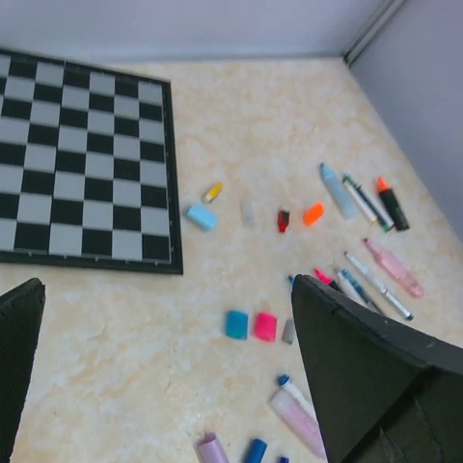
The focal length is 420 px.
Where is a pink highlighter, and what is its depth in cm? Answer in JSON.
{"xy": [387, 259], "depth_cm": 64.0}
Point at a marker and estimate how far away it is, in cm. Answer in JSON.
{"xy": [361, 267], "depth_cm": 61.7}
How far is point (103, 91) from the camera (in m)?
0.592
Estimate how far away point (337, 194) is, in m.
0.661
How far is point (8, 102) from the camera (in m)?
0.535
